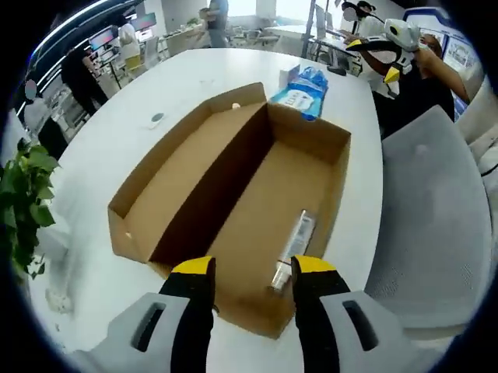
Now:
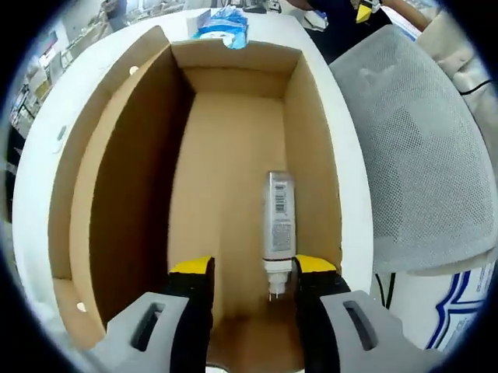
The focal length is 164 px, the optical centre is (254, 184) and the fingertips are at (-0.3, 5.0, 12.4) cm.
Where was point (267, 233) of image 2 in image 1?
[287, 246]
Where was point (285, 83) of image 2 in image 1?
[338, 152]
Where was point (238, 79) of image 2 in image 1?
[306, 141]
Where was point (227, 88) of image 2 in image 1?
[297, 145]
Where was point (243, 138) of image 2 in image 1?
[296, 183]
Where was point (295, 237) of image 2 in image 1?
[303, 253]
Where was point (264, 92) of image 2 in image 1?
[321, 156]
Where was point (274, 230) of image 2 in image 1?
[292, 245]
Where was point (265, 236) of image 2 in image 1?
[285, 247]
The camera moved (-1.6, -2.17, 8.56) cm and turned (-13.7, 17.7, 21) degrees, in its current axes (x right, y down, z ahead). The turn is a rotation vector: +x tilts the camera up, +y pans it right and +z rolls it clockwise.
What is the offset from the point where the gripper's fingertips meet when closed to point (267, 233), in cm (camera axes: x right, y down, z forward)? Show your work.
Same point in image 1: (287, 246)
Lens distortion: too large to triangulate
Depth ≈ 13.6 cm
Right of the camera = (x - centre x) · depth / focal length = (267 - 254) · 13.6 / 164 = 1.1 cm
Down from the camera = (y - centre y) · depth / focal length = (233 - 184) · 13.6 / 164 = 4.1 cm
Offset = (right, down, depth) - fingertips = (1.1, 4.1, 13.6) - (-0.3, 5.0, 12.4) = (1.4, -0.9, 1.2) cm
Would the fingertips close on that exact spot? maybe
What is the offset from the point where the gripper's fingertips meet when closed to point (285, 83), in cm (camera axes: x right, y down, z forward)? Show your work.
Same point in image 1: (338, 152)
Lens distortion: too large to triangulate
Depth ≈ 18.3 cm
Right of the camera ≈ 4.0 cm
Down from the camera ≈ -13.3 cm
Offset = (right, down, depth) - fingertips = (4.0, -13.3, 18.3) - (-0.3, 5.0, 12.4) = (4.3, -18.3, 5.9) cm
Would the fingertips close on that exact spot? no
